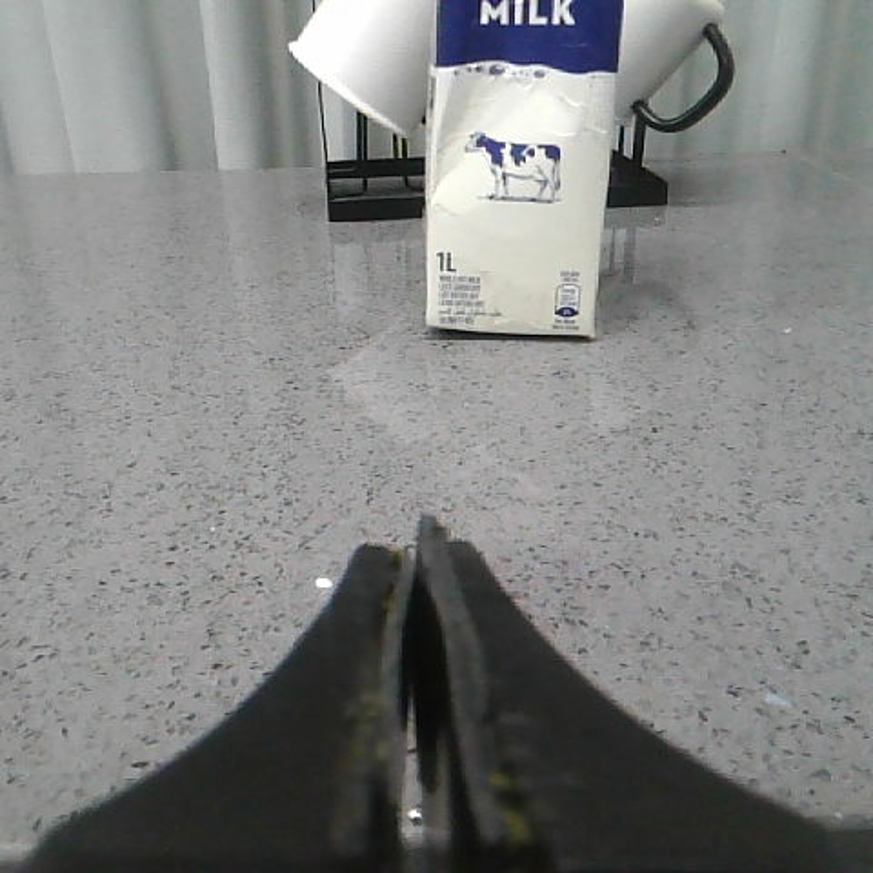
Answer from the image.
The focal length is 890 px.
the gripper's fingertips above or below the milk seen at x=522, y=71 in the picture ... below
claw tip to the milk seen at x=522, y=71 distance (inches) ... 11.0
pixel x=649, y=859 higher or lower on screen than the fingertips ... lower
